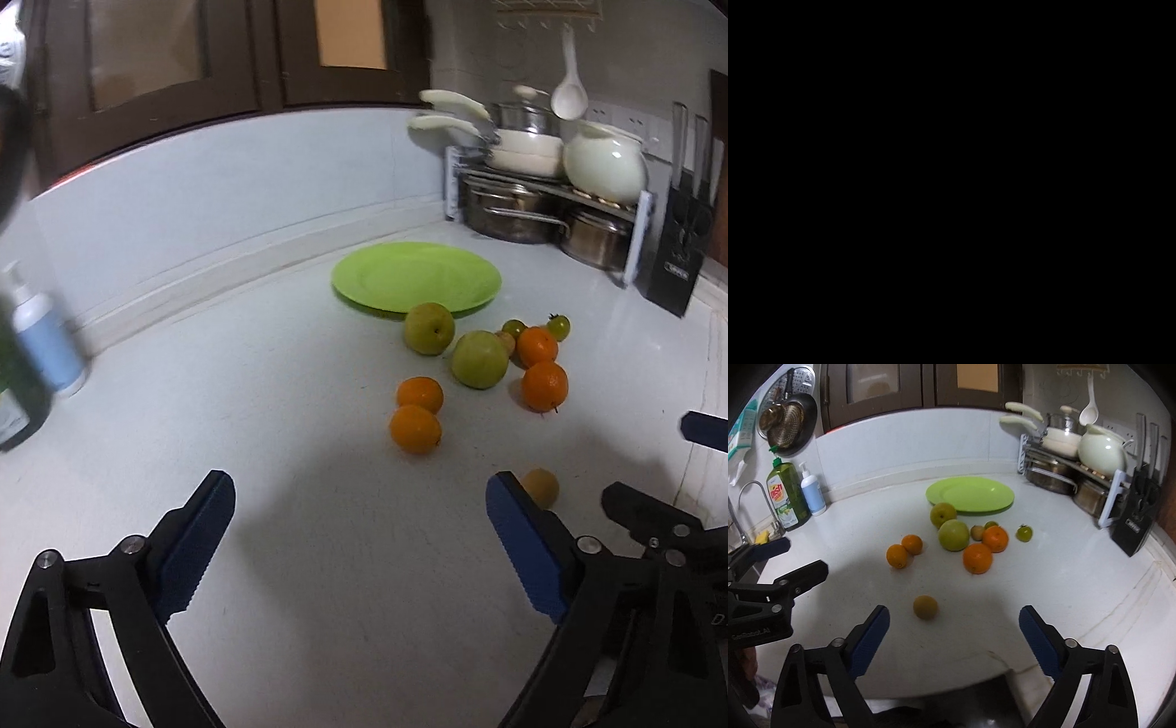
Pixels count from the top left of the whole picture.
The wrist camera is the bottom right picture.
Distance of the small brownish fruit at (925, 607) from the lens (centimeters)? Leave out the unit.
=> 18.2
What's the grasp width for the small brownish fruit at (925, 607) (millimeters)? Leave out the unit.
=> 29
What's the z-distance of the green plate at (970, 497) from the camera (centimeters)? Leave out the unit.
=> 41.7
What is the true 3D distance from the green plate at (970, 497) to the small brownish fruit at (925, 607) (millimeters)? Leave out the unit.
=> 319
